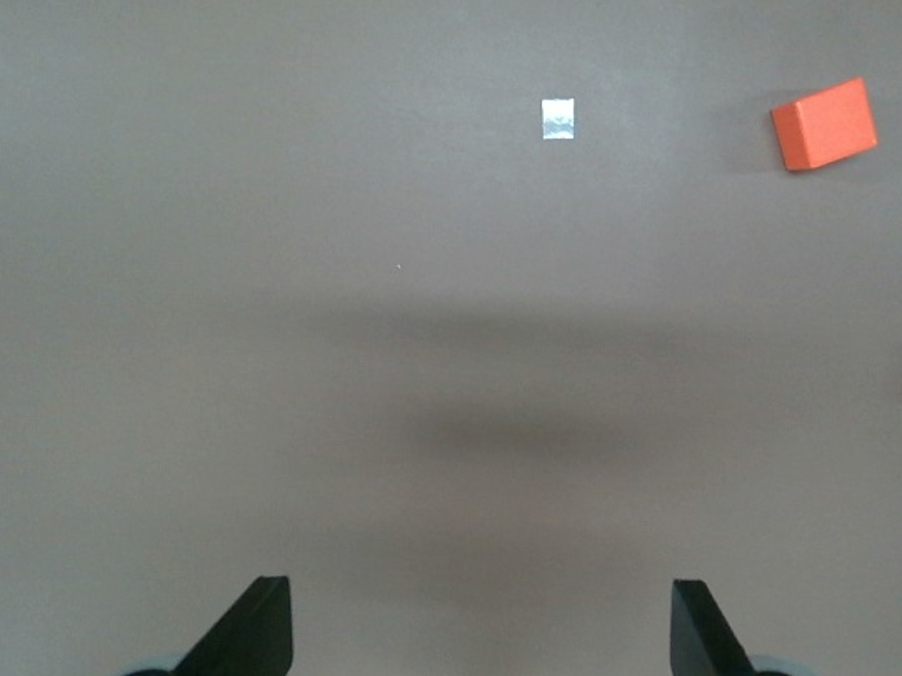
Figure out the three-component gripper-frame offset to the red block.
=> right: 224 mm, up: 193 mm, forward: 307 mm
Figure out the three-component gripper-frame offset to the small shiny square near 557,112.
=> right: 36 mm, up: 214 mm, forward: 353 mm
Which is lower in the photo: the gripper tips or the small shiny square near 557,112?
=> the gripper tips
